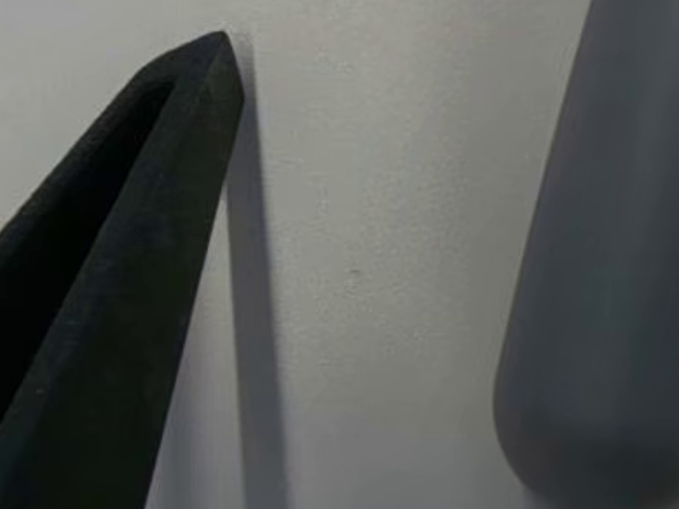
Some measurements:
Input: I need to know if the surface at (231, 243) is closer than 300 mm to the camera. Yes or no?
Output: Yes
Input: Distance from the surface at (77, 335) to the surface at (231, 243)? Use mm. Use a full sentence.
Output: A string stretched from the surface at (231, 243) to the surface at (77, 335) would measure 47 mm.
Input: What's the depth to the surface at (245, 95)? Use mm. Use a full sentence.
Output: The surface at (245, 95) appears at a camera distance of 132 mm.
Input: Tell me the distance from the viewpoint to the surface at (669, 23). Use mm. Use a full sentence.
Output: As far as I can tell, the surface at (669, 23) is 105 mm from the camera.
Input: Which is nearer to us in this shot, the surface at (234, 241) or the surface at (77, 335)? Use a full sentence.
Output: Comparing the surface at (234, 241) with the surface at (77, 335), the nearer to the camera is the surface at (77, 335).
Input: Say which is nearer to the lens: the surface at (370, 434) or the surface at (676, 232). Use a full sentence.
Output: Checking the surface at (370, 434) against the surface at (676, 232), the one with less depth is the surface at (676, 232).
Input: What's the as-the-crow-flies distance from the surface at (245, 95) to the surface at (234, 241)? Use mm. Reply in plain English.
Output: Straight-line distance, the surface at (245, 95) to the surface at (234, 241): 17 mm.
